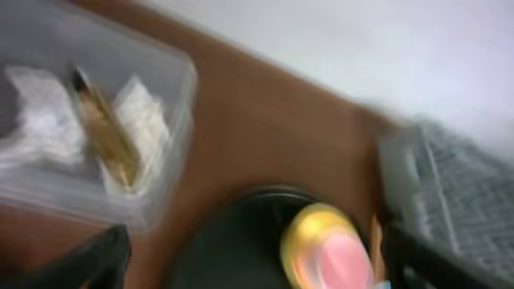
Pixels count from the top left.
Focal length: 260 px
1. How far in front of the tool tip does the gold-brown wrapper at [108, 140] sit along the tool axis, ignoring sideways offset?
21.5 cm
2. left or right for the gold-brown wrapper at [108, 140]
left
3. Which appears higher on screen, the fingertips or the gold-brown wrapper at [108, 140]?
the gold-brown wrapper at [108, 140]
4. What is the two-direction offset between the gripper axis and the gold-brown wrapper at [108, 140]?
18.3 cm left, 6.2 cm down
